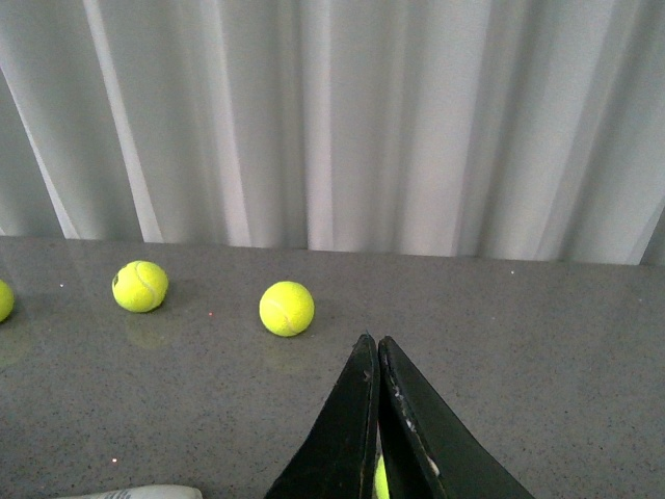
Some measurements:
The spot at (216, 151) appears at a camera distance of 66.2 centimetres.
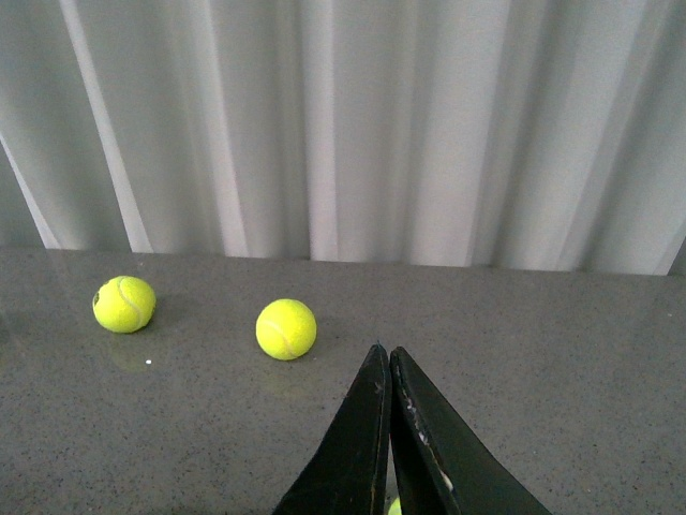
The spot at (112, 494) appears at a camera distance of 35.7 centimetres.
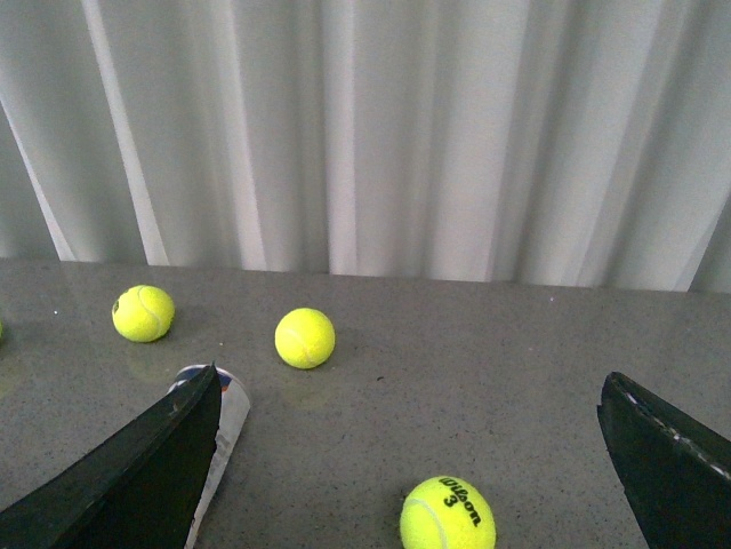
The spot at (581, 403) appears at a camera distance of 49.0 centimetres.
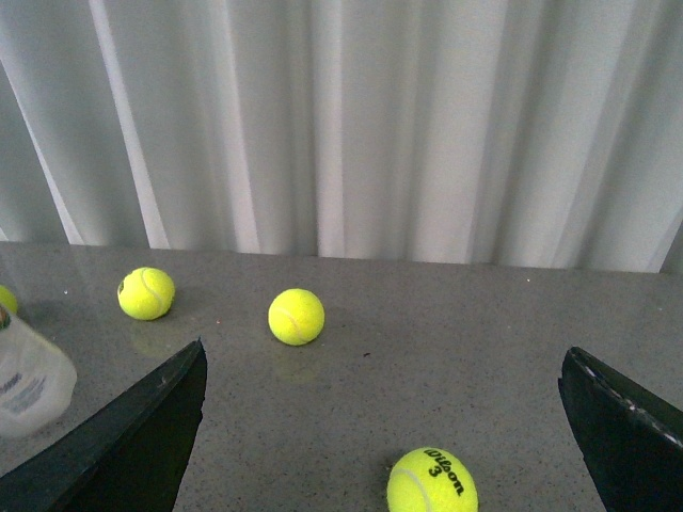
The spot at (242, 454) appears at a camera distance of 39.3 centimetres.
